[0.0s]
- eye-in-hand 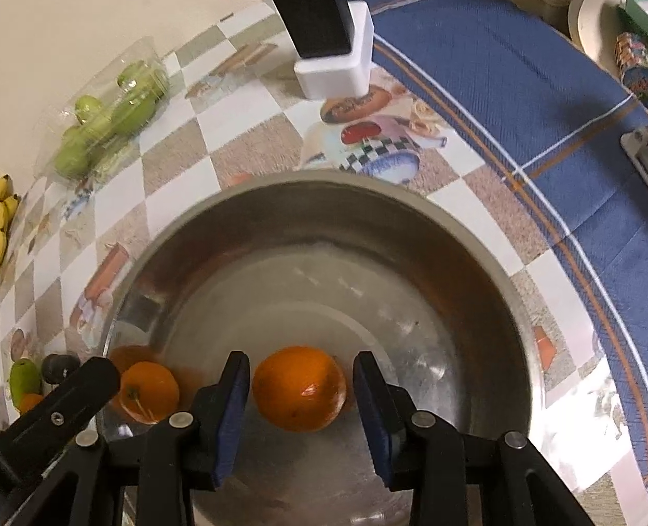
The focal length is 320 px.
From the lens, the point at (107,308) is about 20.5 cm away.
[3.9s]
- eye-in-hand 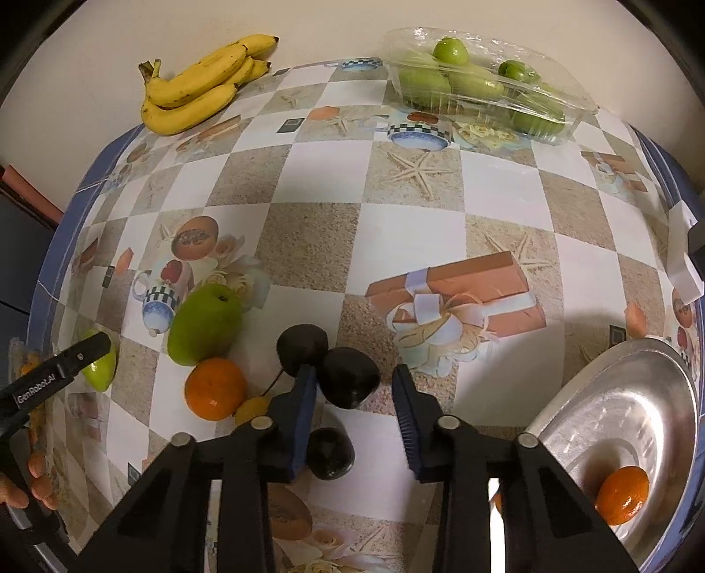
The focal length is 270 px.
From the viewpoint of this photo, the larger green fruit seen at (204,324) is 12.7 cm away.
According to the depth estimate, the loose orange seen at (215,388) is 11.7 cm from the camera.
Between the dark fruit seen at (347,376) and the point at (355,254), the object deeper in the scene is the point at (355,254).
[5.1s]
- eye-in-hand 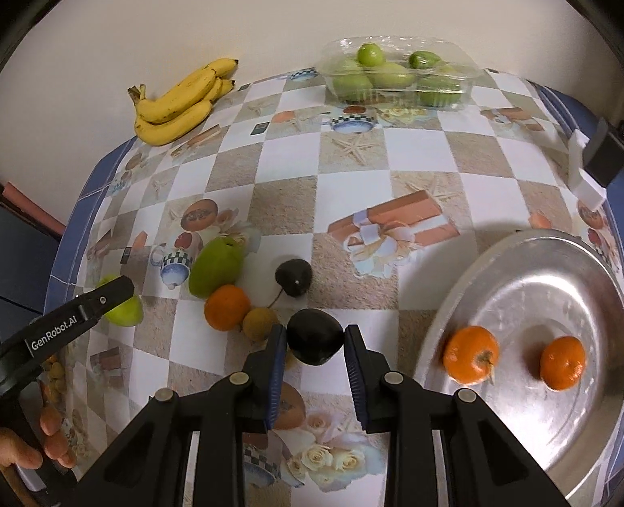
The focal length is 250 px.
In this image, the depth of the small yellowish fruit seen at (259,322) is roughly 16.3 cm.
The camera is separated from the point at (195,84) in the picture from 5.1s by 29.3 cm.
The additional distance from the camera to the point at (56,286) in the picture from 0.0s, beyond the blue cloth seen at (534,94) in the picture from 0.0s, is 6.4 cm.
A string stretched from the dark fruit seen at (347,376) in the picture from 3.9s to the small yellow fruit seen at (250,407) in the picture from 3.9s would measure 5.2 cm.
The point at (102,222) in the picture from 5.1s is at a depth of 32.9 cm.
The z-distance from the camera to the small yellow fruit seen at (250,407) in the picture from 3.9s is 12.1 cm.
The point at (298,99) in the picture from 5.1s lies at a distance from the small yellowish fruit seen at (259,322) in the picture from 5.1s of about 28.9 cm.
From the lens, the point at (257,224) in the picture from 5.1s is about 22.2 cm away.
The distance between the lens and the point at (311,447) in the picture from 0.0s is 14.0 cm.
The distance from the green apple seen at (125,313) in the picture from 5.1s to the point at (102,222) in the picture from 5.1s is 31.0 cm.
